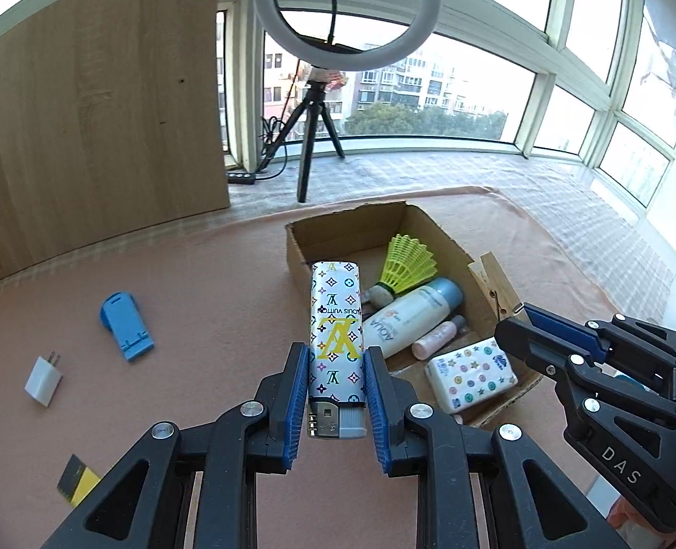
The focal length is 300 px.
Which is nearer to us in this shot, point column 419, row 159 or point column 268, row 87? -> point column 268, row 87
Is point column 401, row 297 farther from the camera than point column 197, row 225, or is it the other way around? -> point column 197, row 225
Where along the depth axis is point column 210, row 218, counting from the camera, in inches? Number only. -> 16.7
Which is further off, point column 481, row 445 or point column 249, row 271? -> point column 249, row 271
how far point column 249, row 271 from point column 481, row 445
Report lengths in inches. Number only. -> 13.3
